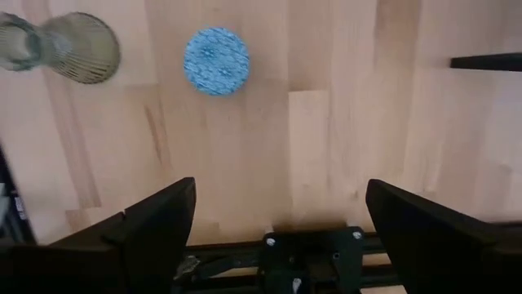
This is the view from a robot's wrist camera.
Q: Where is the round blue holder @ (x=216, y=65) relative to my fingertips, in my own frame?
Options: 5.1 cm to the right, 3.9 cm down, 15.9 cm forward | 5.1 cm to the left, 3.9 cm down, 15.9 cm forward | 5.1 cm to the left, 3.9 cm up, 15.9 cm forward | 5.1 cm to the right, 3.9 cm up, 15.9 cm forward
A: 5.1 cm to the left, 3.9 cm up, 15.9 cm forward
